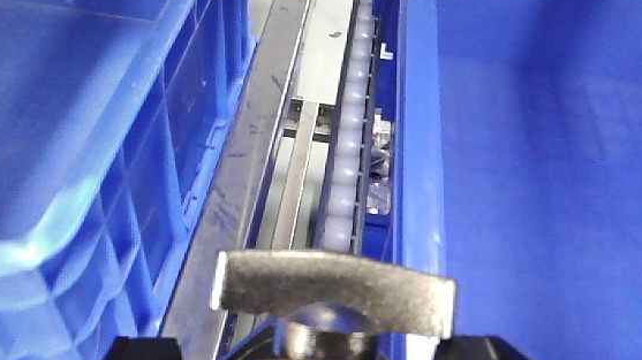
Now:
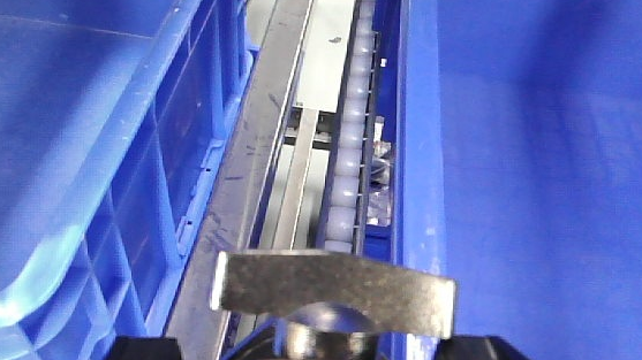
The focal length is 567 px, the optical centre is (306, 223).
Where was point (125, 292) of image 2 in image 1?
[134, 255]
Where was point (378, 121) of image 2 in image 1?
[377, 112]
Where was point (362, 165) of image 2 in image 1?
[363, 145]
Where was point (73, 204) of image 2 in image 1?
[88, 160]
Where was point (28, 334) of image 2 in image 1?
[47, 280]
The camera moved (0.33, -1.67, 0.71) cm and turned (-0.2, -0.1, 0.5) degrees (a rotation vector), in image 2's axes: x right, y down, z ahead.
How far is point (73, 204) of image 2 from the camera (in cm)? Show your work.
In image 1: (88, 160)
Lens distortion: small
With the camera's turn undone = (88, 160) rotated by (0.2, 0.1, -0.5) degrees = (89, 160)
Shift in y = 160 - 204 = -44 px
Pixels from centre = 160 - 223 = -63 px
Depth = (focal length * move down - pixels from centre * move ahead) / shift = (567 * (-1.67) - (-63) * 0.71) / (-44) = (-946.89 - (-44.73)) / (-44) = -902.16 / (-44) = 20.5 cm
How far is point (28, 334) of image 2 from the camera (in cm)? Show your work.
In image 1: (47, 280)
Lens distortion: small
With the camera's turn undone = (47, 280) rotated by (0.2, 0.1, -0.5) degrees = (49, 280)
Shift in y = 280 - 334 = -54 px
Pixels from centre = 280 - 223 = 57 px
Depth = (focal length * move down - pixels from centre * move ahead) / shift = (567 * (-1.67) - 57 * 0.71) / (-54) = (-946.89 - 40.47) / (-54) = -987.36 / (-54) = 18.3 cm
